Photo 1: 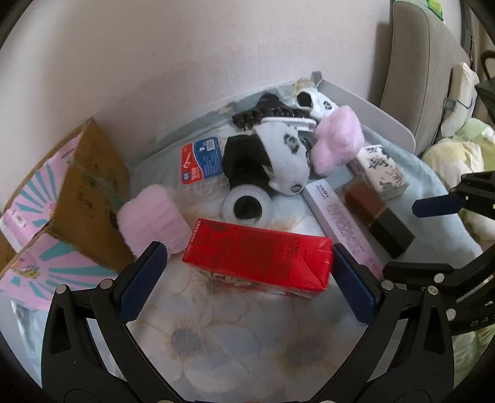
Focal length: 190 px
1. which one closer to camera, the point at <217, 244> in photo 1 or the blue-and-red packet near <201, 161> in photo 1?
the point at <217, 244> in photo 1
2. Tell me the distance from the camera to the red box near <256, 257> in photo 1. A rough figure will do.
approx. 4 in
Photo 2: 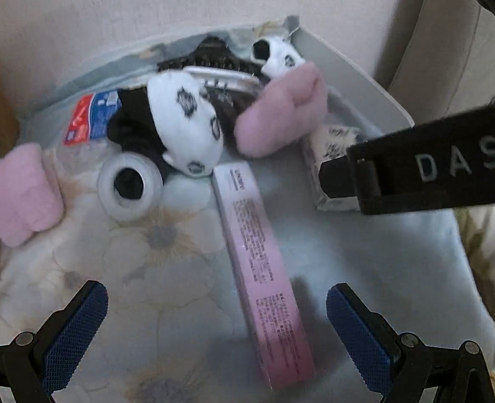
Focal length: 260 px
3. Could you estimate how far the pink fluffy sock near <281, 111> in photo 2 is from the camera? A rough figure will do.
approx. 7 in
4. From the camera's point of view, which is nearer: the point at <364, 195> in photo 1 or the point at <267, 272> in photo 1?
the point at <267, 272> in photo 1
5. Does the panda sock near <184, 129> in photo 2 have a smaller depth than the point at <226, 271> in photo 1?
no
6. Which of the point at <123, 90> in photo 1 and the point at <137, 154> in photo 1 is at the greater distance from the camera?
the point at <137, 154> in photo 1
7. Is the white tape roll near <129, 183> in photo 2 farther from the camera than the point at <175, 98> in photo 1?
no
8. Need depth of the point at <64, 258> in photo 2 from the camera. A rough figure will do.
approx. 6 in
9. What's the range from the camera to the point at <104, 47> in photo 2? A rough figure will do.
approx. 9 in
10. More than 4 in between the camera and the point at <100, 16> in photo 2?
yes
